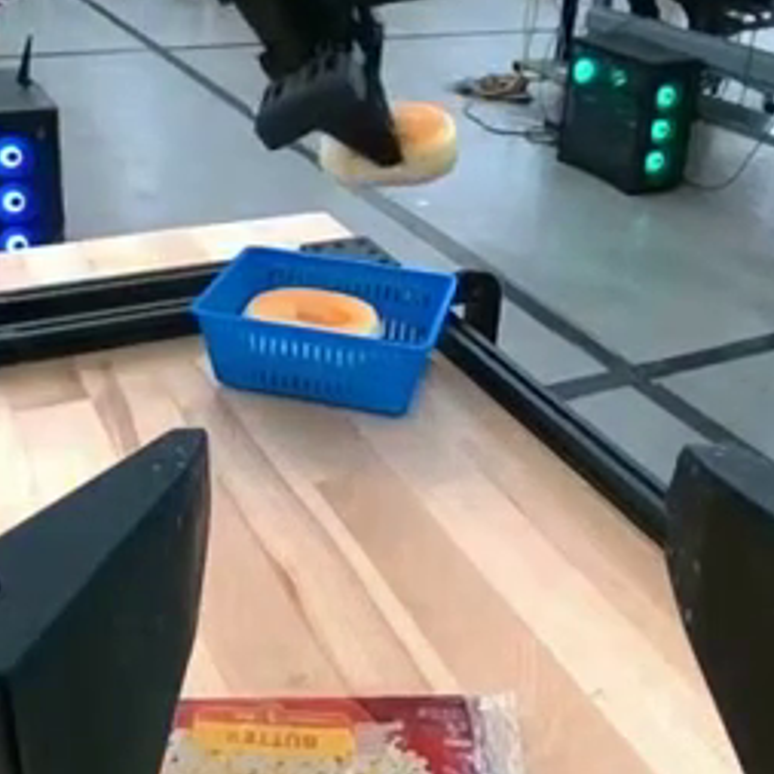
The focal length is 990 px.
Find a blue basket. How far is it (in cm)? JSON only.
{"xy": [322, 331], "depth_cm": 61.2}
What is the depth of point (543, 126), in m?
4.30
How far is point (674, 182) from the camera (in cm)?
364.8
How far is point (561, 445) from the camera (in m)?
0.60
